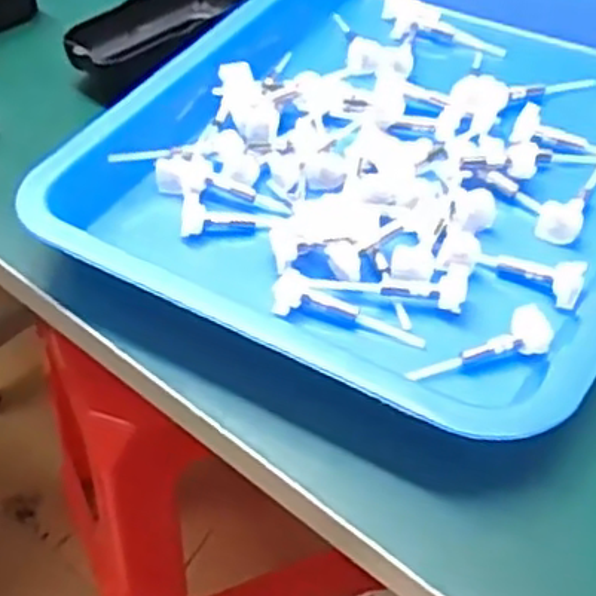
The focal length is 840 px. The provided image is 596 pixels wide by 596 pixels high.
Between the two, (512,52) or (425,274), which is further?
(512,52)

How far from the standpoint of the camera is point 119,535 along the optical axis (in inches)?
29.02

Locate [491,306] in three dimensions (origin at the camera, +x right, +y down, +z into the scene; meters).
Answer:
(0.082, 0.006, 0.378)

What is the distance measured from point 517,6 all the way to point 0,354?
945 millimetres

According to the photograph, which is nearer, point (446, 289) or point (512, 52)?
point (446, 289)

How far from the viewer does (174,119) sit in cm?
47.1

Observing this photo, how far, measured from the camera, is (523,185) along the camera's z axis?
0.431m

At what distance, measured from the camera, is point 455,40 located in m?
0.531

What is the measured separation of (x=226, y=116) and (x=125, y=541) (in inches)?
17.41

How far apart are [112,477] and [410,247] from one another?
404 mm

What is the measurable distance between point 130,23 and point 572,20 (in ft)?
0.839

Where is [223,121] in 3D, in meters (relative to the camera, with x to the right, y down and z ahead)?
(-0.041, -0.090, 0.464)

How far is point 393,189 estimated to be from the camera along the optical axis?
415mm

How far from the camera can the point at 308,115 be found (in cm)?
46.0

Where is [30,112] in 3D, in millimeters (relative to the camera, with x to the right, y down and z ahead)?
(-156, -105, 500)

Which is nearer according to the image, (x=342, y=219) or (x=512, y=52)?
(x=342, y=219)

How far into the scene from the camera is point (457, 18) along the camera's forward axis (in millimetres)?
540

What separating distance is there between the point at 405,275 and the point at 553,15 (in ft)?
0.760

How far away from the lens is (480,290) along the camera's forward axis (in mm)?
384

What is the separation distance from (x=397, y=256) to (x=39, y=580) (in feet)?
2.920

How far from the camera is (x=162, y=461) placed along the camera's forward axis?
696mm
